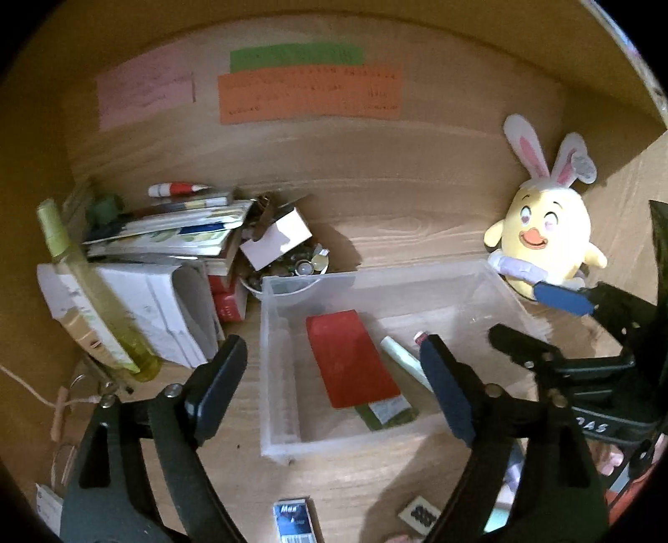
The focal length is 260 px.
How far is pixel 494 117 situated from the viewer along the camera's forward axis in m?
0.261

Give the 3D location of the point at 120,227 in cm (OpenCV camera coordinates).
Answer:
(-23.0, -4.6, 20.4)

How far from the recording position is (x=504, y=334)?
130mm

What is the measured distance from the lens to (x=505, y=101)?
0.242 m

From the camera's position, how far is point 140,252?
0.181m

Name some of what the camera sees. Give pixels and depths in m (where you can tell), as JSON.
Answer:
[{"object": "yellow-green bottle", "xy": [83, 284]}, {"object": "pale green tube", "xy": [407, 361], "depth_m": 0.236}, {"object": "blue matchbox-like box", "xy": [294, 520]}, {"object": "small card", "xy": [419, 516]}, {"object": "red box", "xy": [350, 359], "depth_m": 0.208}, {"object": "clear plastic bin", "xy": [275, 376]}]

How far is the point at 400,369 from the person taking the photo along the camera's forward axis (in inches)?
9.73

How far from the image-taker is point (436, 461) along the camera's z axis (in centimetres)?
16.7

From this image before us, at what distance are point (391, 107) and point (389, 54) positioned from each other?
70mm

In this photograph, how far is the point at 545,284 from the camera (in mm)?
155

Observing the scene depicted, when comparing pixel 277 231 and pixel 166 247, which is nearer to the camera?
pixel 166 247

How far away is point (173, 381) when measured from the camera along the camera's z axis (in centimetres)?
22.4

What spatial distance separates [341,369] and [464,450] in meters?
0.147

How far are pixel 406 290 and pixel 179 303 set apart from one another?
0.230 metres

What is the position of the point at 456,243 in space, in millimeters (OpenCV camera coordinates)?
(207, -43, 392)

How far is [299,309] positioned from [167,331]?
141 millimetres

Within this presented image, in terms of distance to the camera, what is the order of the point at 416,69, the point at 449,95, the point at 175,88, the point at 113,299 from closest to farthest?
the point at 113,299 < the point at 175,88 < the point at 416,69 < the point at 449,95

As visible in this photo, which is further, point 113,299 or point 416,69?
point 416,69
